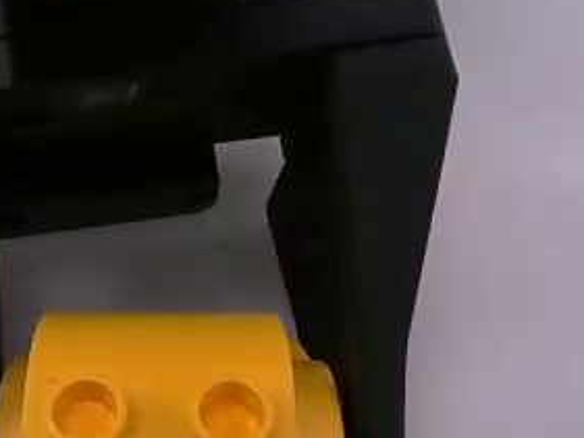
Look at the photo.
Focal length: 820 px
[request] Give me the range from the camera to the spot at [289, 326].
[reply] The depth is 172mm.
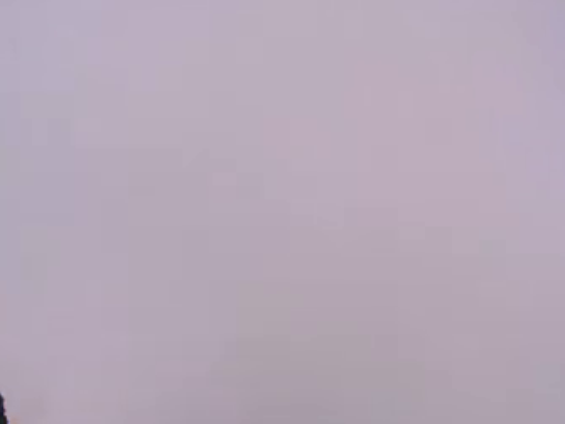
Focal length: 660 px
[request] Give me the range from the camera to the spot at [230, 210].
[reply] The depth is 295mm.
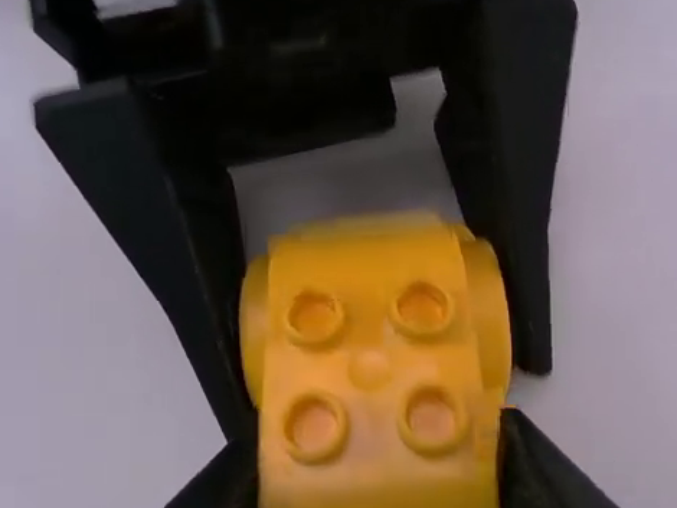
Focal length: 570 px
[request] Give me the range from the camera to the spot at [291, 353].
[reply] The depth is 88mm.
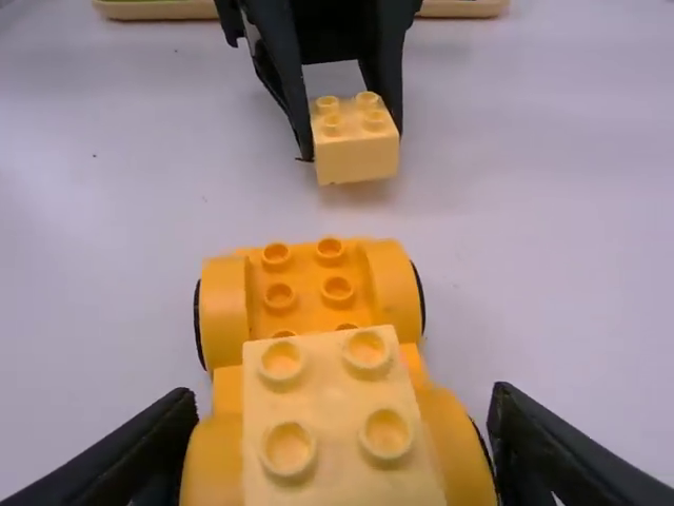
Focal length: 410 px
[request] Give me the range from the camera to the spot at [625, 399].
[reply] The depth is 118mm.
